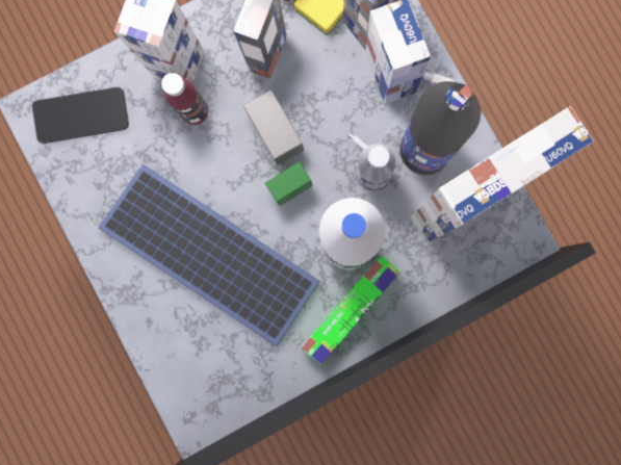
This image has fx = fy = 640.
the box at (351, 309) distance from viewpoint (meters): 1.032
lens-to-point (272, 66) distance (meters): 1.088
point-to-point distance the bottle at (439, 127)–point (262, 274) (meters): 0.399
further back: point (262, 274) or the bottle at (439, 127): point (262, 274)
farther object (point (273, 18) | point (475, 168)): point (273, 18)
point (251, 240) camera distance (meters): 1.072
